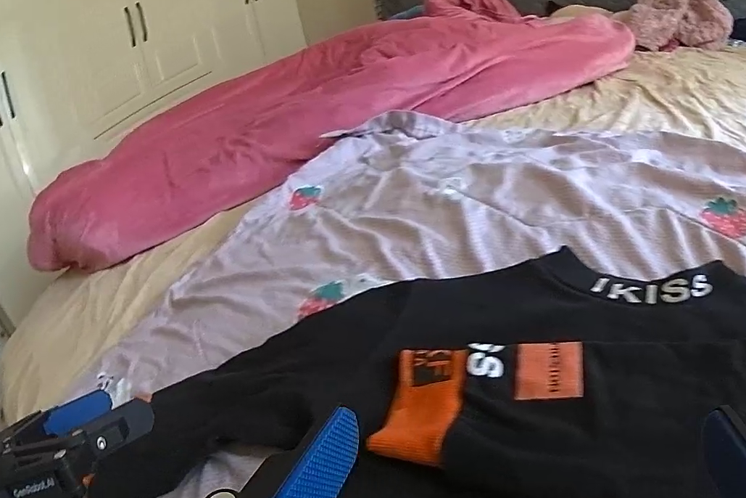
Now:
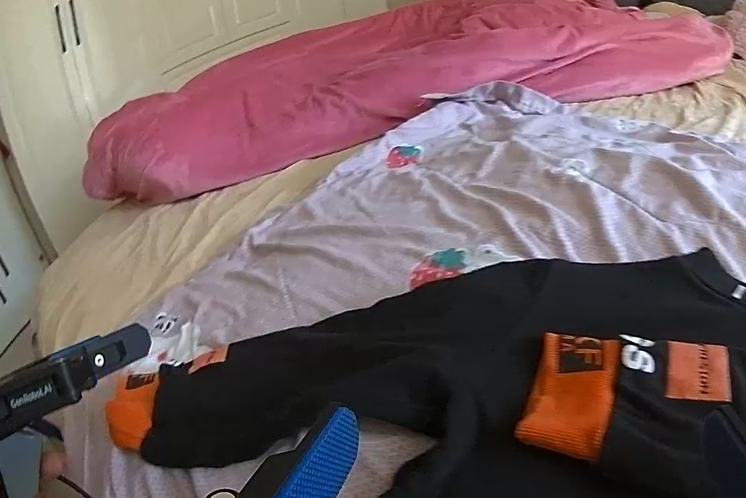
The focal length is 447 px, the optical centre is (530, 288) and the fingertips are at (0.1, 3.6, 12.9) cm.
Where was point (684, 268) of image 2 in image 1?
[540, 270]
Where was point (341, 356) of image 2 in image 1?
[235, 392]
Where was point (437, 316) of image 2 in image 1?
[306, 346]
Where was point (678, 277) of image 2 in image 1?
[535, 279]
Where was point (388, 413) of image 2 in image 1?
[264, 438]
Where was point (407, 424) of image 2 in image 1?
[282, 445]
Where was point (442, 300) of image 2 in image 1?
[313, 331]
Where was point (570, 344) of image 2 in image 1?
[423, 358]
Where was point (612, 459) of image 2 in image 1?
[455, 464]
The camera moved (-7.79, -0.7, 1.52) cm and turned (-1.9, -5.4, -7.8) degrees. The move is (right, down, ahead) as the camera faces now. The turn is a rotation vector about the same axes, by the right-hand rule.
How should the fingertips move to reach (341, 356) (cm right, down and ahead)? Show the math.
Match in image 1: (235, 392)
Lens distortion: too large to triangulate
Estimated depth ≈ 29.8 cm
Right of the camera ≈ -13.6 cm
Down from the camera ≈ 4.8 cm
From the fingertips = (right, down, depth) - fingertips = (-13.6, 4.8, 29.8) - (0.1, 3.6, 12.9) = (-13.7, 1.2, 16.9) cm
Between the fingers? no
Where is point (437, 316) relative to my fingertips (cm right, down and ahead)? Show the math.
Match in image 1: (306, 346)
Lens distortion: too large to triangulate
Estimated depth ≈ 31.7 cm
Right of the camera = (x - centre x) * depth / focal length = (437 - 530) * 31.7 / 447 = -6.6 cm
Down from the camera = (y - centre y) * depth / focal length = (316 - 288) * 31.7 / 447 = 2.0 cm
From the fingertips = (right, down, depth) - fingertips = (-6.6, 2.0, 31.7) - (0.1, 3.6, 12.9) = (-6.7, -1.6, 18.8) cm
Between the fingers? no
